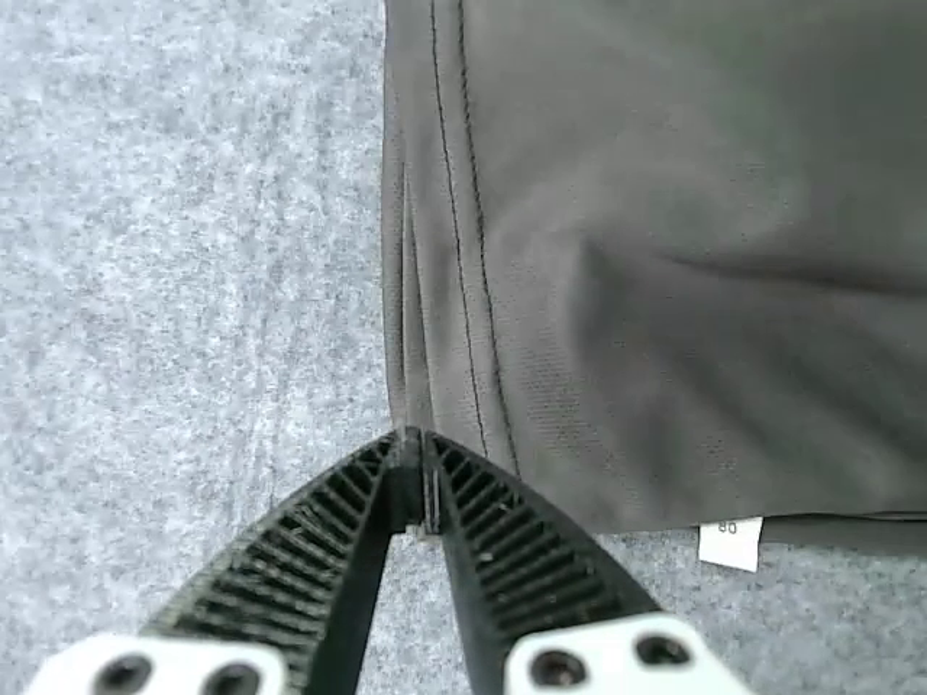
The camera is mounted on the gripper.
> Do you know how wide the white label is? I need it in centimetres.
1.5 cm
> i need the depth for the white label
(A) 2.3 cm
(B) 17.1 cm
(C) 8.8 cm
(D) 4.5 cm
(B) 17.1 cm
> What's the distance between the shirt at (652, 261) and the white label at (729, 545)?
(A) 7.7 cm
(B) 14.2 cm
(A) 7.7 cm
